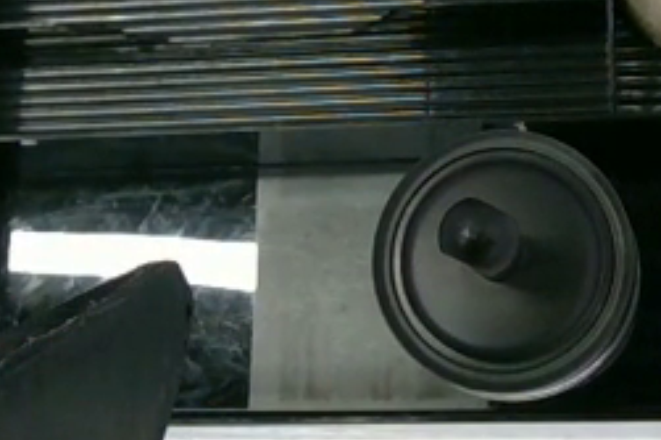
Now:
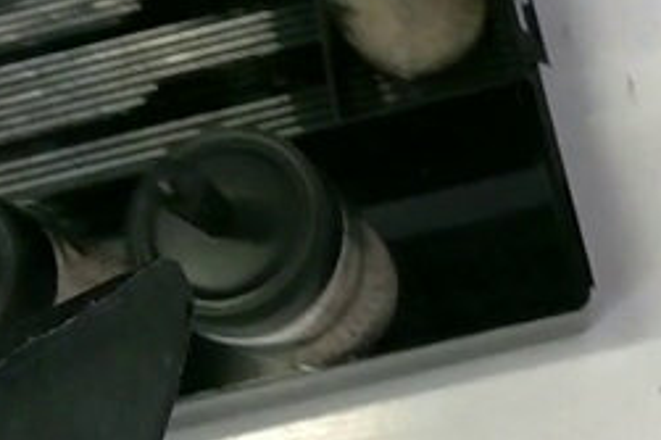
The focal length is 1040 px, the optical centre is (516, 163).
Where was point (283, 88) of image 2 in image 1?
[537, 38]
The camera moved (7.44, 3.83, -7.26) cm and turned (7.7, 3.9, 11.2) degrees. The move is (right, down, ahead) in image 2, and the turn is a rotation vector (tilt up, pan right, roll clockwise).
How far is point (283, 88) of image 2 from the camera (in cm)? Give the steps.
In image 1: (537, 38)
Lens distortion: small
Without the rotation = (537, 38) rotated by (-7.7, -3.9, -11.2) degrees = (456, 183)
Parallax in x = 456 - 283 = 173 px
Pixels from centre = 456 - 516 = -60 px
Depth = (focal length * move right - pixels from centre * move ahead) / parallax = (1040 * 7.44 - (-60) * (-7.26)) / 173 = (7737.6 - 435.6) / 173 = 7302 / 173 = 42.2 cm
